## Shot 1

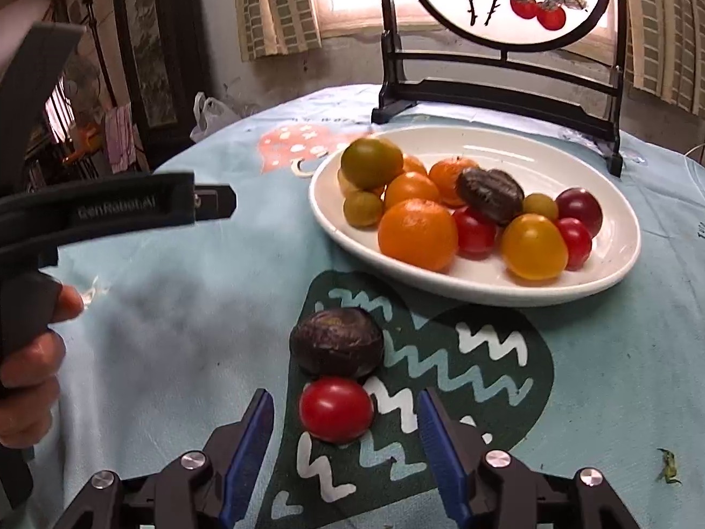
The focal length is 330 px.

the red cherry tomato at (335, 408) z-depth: 12.6 cm
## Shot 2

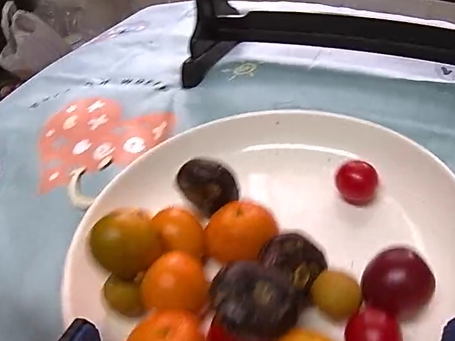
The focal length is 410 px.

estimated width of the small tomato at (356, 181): 3.1 cm
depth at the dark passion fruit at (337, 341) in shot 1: 14.0 cm
